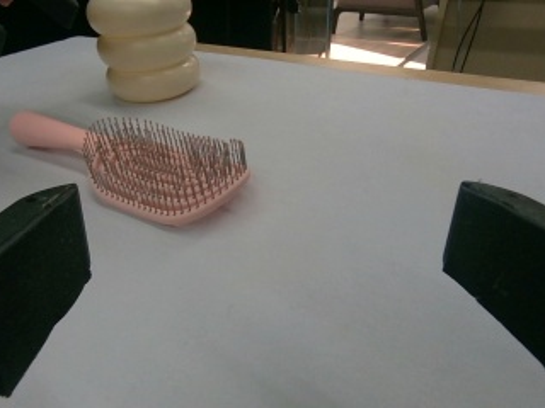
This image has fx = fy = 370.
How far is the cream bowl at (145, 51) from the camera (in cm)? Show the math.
Physical span ≈ 9.6 cm
Edge pixels: (97, 51), (193, 51)
Span in pixels = 193 - 97 = 96 px
Depth = focal length × physical span / span in pixels = 370 × 9.6 / 96 = 37.0 cm
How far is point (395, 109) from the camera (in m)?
0.327
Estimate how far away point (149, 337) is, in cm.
16.4
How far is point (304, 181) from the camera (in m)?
0.251
